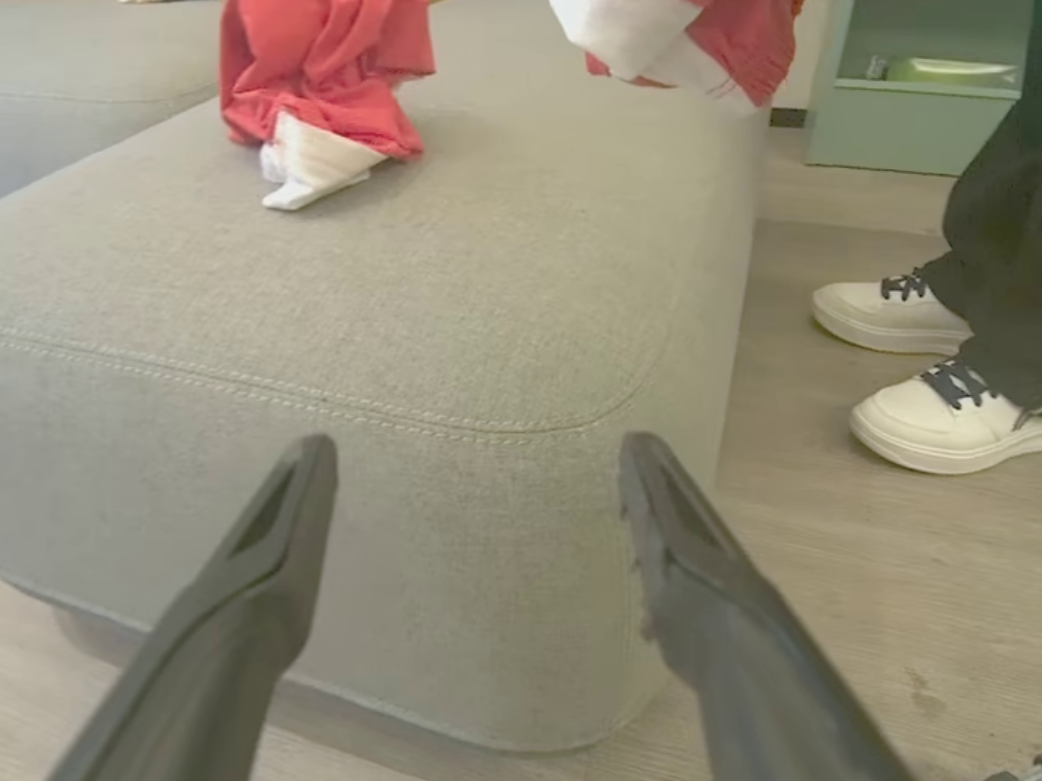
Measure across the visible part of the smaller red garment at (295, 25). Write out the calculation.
Real span ≈ 13.0 cm
Edge pixels: (223, 18), (428, 39)
Span in the image = √((428 - 223)² + (39 - 18)²) = 206 px
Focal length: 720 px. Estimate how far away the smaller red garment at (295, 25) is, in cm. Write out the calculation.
Depth = focal length × real span / span in the image = 720 × 13.0 / 206 = 45.4 cm
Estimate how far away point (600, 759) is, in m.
0.528
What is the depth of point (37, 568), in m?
0.498
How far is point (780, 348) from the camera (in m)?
0.952
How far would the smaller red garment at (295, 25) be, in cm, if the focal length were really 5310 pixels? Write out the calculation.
Depth = focal length × real span / span in the image = 5310 × 13.0 / 206 = 335.1 cm
